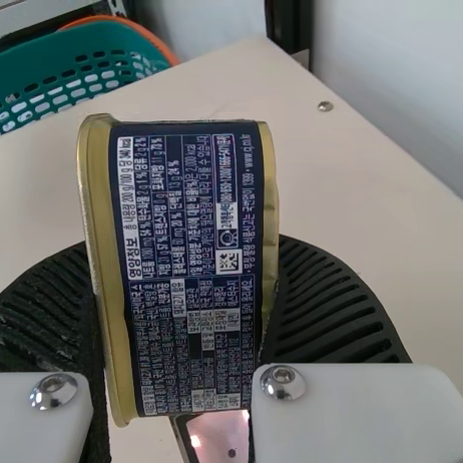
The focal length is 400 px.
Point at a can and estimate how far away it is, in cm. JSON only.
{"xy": [177, 194], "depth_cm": 9.2}
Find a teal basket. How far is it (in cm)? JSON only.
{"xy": [75, 64], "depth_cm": 69.1}
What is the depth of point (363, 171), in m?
0.33
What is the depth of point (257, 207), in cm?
9.4
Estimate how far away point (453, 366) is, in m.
0.23
